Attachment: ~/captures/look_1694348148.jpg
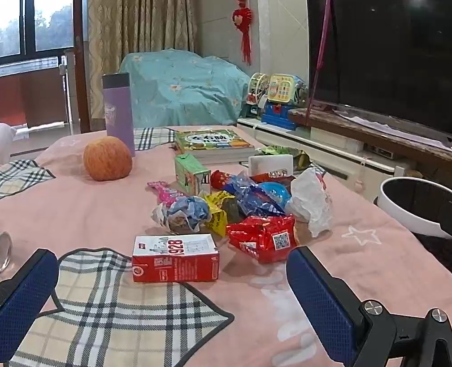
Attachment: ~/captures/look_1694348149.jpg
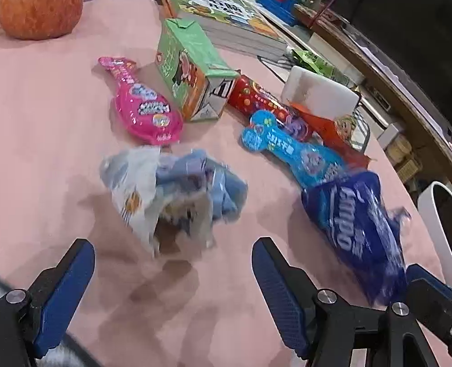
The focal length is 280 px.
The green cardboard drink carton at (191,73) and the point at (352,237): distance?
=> 15.9 centimeters.
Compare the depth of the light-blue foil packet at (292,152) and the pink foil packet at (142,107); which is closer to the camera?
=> The pink foil packet.
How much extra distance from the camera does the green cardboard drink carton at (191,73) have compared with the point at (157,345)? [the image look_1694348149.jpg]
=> 7.9 centimeters.
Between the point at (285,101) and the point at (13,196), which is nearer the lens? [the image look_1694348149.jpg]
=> The point at (13,196).
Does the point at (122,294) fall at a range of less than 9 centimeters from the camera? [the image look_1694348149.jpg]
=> No.
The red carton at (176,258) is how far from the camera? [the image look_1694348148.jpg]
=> 25.8 centimeters.
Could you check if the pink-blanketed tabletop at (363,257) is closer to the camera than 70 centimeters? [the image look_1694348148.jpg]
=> Yes.
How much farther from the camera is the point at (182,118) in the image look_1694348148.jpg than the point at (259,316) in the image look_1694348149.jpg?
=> 163.3 centimeters.
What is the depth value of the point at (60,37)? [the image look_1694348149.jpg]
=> 20.6 centimeters.
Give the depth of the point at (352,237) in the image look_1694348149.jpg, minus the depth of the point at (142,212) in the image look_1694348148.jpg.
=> -22.0 centimeters.
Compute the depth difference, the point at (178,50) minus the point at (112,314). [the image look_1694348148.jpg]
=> 236.6 centimeters.
